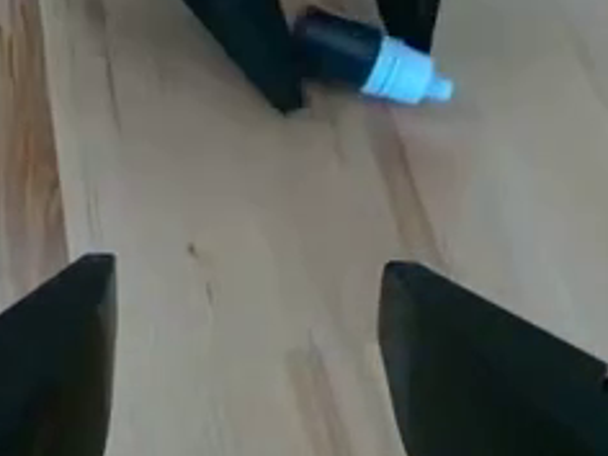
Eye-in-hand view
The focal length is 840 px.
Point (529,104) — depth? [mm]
Measured from the camera, point (529,104) is 285 mm away.
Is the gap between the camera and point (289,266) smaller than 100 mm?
no
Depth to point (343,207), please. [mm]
The z-distance from the camera to point (343,207) is 241 mm.
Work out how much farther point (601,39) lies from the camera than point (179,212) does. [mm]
The depth gap between point (179,212) and the farther point (601,39) is 92 mm.
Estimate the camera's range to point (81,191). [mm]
Point (81,191) is at a depth of 216 mm.
